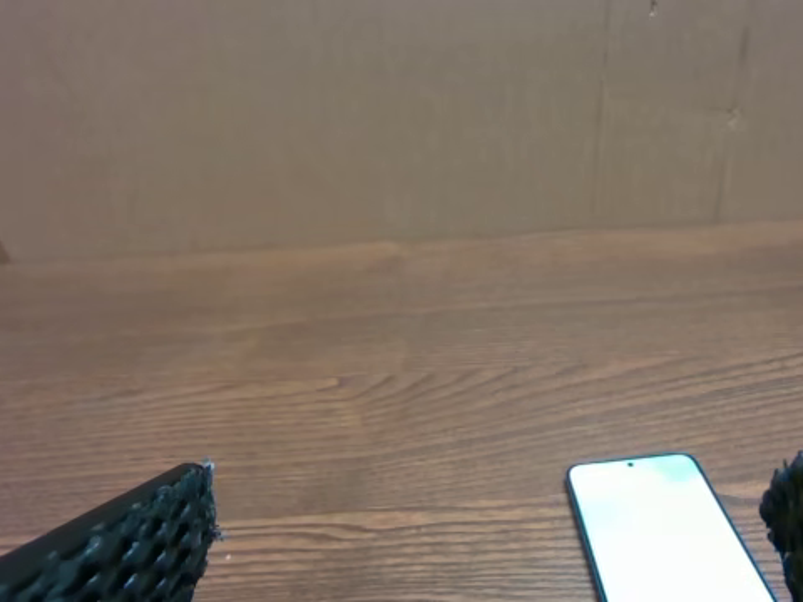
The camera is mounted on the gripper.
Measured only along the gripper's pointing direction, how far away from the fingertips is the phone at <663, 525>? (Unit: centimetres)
The fingertips would come level with the phone at <663, 525> after a forward move of 12.5 centimetres.

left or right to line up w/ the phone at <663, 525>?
The lateral correction needed for the phone at <663, 525> is to the right.

